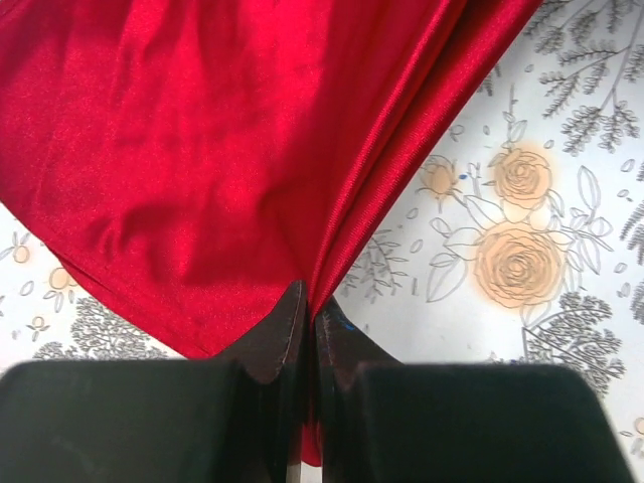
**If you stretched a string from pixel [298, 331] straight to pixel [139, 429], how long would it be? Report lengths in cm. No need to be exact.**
I'd say 7 cm.

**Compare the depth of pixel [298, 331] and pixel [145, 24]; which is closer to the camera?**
Pixel [298, 331], I think.

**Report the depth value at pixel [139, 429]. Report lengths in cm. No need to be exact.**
3 cm from the camera.

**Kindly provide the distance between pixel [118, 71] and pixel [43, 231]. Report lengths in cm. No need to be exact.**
Around 9 cm.

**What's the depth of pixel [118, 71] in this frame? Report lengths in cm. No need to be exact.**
Looks like 20 cm.

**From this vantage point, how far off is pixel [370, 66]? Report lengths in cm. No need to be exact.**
About 17 cm from the camera.

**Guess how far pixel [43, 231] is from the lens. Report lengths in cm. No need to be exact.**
Maybe 20 cm.

